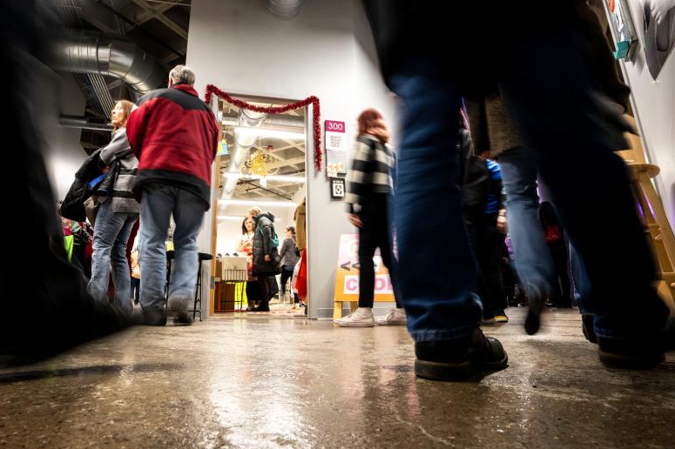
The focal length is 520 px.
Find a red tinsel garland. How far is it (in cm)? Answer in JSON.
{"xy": [278, 110], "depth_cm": 480.9}
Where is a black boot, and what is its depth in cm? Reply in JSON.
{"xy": [459, 357], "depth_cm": 142.0}
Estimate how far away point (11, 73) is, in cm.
135.2
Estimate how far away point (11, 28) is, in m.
1.351
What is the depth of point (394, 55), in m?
1.517
